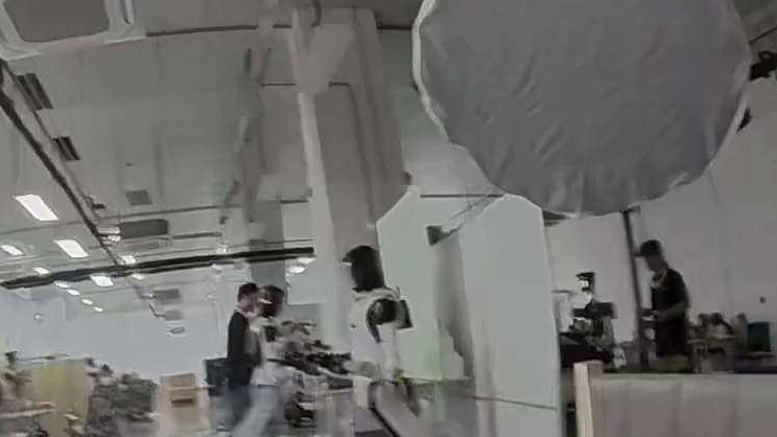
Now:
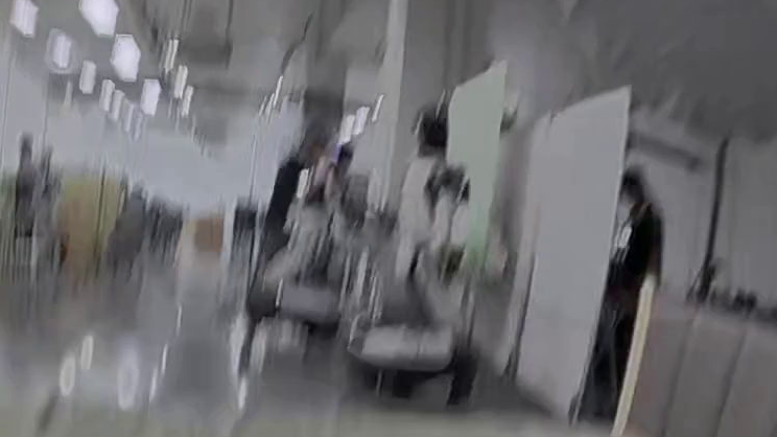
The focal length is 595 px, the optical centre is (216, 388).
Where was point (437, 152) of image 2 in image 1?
[373, 281]
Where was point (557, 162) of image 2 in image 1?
[486, 261]
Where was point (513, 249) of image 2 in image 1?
[467, 352]
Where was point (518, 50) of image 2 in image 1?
[432, 160]
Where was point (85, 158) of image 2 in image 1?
[49, 348]
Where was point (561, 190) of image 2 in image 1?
[496, 285]
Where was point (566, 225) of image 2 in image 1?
[509, 317]
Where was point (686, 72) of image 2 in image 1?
[564, 152]
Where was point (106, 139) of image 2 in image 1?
[67, 326]
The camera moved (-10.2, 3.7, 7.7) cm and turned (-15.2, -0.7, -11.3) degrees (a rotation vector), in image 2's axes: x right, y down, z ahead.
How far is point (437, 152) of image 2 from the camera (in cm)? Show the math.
Match in image 1: (373, 281)
Lens distortion: too large to triangulate
Depth by eye ~ 292.3 cm
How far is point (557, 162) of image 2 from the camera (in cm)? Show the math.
Match in image 1: (486, 261)
Lens distortion: too large to triangulate
Depth by eye ~ 302.3 cm
